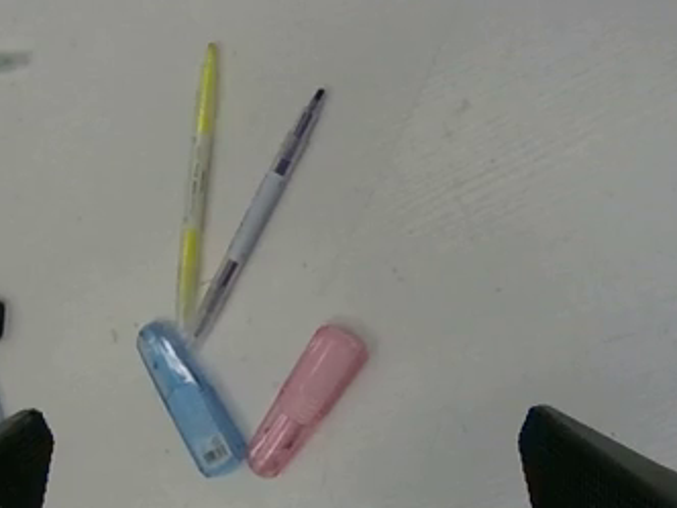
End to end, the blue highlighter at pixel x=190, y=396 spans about 8.6cm.
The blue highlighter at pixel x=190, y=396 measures 2.6cm across.
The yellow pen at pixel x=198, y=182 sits 40.8cm from the camera.
